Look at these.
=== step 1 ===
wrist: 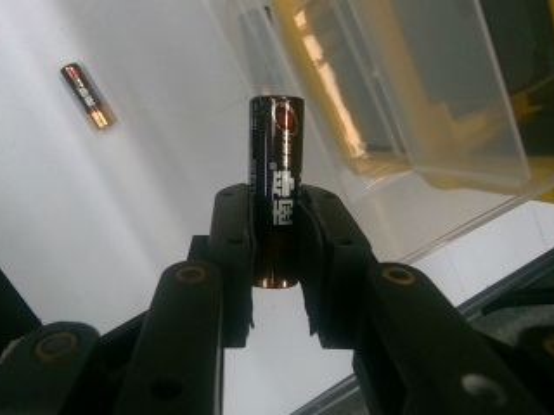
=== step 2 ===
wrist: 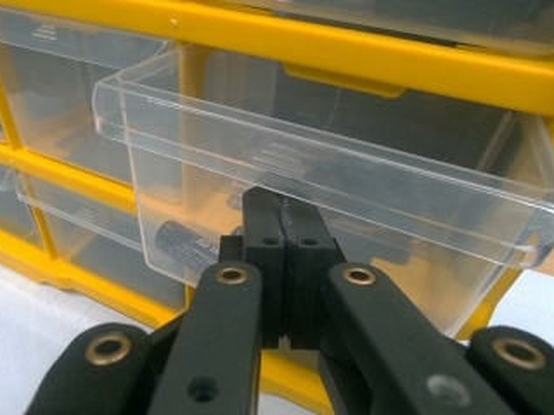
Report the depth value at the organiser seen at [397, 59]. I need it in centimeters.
11.3 centimeters
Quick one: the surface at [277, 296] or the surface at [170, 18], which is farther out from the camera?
the surface at [170, 18]
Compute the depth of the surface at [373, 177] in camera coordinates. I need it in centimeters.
8.2 centimeters
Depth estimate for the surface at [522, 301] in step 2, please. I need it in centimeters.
32.9 centimeters
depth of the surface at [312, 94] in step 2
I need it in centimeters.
14.3 centimeters
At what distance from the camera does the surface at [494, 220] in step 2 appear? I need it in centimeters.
7.6 centimeters
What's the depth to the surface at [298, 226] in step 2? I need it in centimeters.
9.1 centimeters
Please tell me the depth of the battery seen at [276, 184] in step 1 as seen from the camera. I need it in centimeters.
10.4 centimeters
